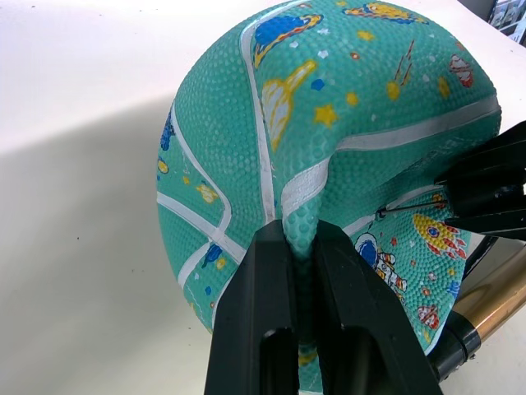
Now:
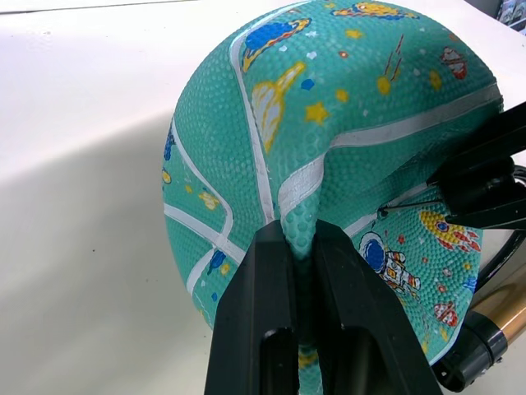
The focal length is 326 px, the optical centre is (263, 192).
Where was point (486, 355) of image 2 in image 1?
[461, 352]
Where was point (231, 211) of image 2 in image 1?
[229, 206]
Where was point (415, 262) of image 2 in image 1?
[404, 265]
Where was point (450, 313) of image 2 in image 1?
[433, 316]
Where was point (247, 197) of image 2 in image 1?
[246, 195]
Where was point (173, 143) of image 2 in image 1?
[172, 134]
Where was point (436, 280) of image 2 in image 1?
[422, 283]
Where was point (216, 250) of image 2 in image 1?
[212, 244]
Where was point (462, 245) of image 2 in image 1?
[449, 252]
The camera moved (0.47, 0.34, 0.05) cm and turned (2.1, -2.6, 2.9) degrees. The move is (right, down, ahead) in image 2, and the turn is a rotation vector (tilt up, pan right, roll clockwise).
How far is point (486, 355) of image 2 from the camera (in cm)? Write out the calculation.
Match in image 1: (461, 352)
Lens distortion: small
Without the rotation = (461, 352) rotated by (-2.1, 2.6, -2.9) degrees = (495, 361)
Disparity in x = 495 − 486 = 9 px, too small to triangulate
Depth by eye ≈ 18.0 cm
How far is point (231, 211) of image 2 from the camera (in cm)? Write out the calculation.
Match in image 1: (229, 206)
Lens distortion: small
Without the rotation = (229, 206) rotated by (-2.1, 2.6, -2.9) degrees = (245, 219)
Disparity in x = 245 − 231 = 14 px
Pixels from centre = 245 − 263 = -18 px
Depth = (focal length × move right − pixels from centre × move ahead) / disparity = (326 × 0.47 − (-18) × 0.05) / 14 = (153.22 − (-0.9)) / 14 = 154.12 / 14 = 11.0 cm
